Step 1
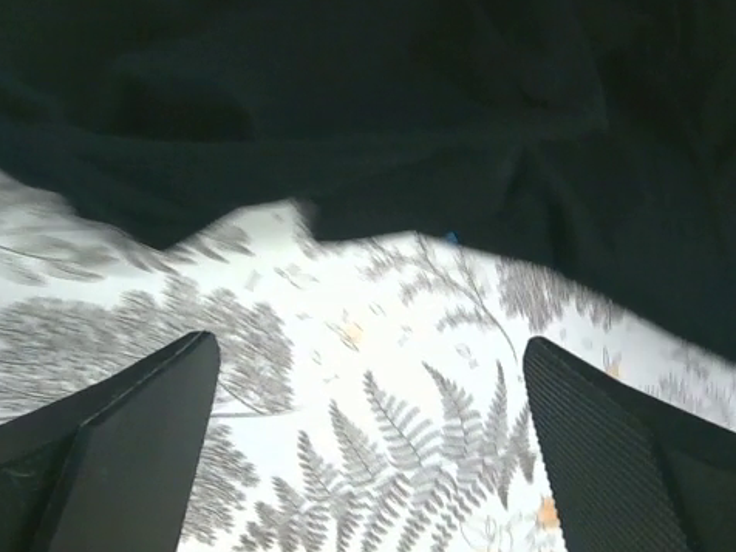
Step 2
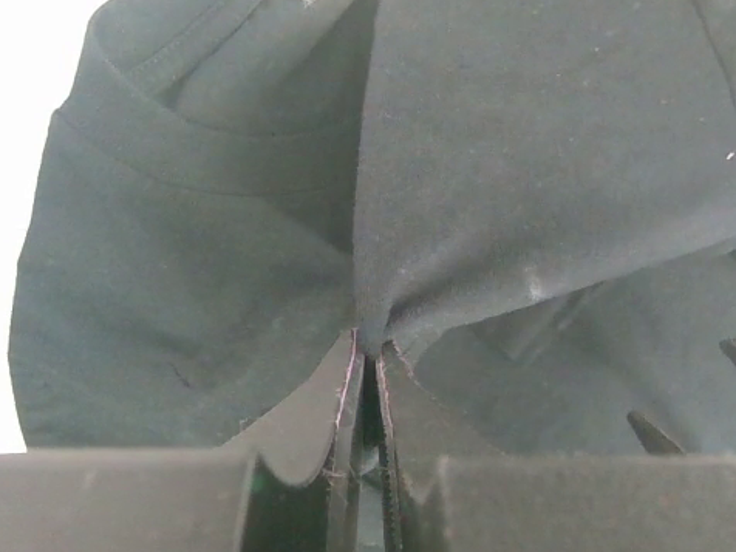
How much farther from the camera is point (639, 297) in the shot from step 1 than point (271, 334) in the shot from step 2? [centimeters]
10.1 cm.
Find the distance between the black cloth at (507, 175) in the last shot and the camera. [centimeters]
Approximately 24.3 cm.
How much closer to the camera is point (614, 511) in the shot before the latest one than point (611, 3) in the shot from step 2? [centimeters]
13.9 cm.
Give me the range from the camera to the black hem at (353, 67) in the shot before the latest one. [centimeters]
Approximately 20.8 cm.
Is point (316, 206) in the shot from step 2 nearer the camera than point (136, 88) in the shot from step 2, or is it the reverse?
Point (136, 88) in the shot from step 2.
